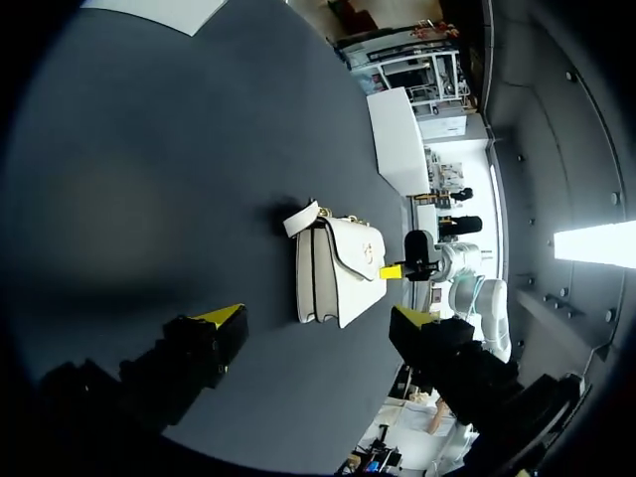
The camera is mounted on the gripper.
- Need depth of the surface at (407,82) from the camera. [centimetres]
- Somewhere near 272 cm.
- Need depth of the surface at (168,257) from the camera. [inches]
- About 5 in from the camera.
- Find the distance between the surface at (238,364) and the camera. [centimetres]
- I'd estimate 18 cm.
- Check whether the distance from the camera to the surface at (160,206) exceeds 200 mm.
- Nope
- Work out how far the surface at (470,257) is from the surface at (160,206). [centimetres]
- Roughly 65 cm in a straight line.
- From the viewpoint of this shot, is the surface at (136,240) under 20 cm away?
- Yep
